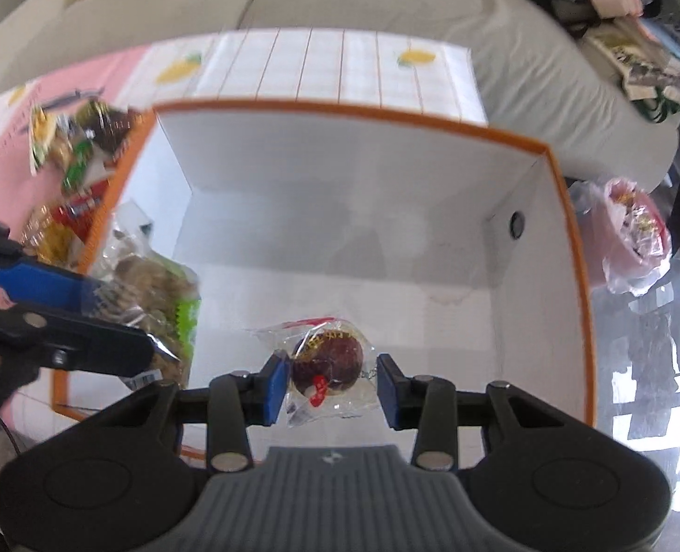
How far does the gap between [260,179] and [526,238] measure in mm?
230

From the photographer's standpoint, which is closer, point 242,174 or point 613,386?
point 242,174

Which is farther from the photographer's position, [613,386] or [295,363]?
[613,386]

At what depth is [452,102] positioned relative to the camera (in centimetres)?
38.2

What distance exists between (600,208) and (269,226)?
25.93 inches

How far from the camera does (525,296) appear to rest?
0.798 feet

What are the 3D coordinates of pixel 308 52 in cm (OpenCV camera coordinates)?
(-4.2, -30.7, 40.8)

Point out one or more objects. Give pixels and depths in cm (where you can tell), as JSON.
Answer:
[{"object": "pink plastic bag", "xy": [633, 235], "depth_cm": 53.0}, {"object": "clear-wrapped dark red round snack", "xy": [327, 363]}, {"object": "grey sofa", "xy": [526, 34], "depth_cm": 48.1}]

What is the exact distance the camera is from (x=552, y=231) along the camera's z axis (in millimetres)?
213

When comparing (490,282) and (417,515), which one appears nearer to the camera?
(417,515)

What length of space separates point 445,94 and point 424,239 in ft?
0.73

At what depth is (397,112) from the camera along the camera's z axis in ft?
0.69

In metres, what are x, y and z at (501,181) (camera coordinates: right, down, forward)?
(0.132, -0.077, 0.255)

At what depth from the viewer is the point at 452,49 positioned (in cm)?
43.9

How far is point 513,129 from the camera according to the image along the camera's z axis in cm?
58.2

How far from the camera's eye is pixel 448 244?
303 mm

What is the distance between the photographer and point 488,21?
0.47 metres

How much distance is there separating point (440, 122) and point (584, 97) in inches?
22.29
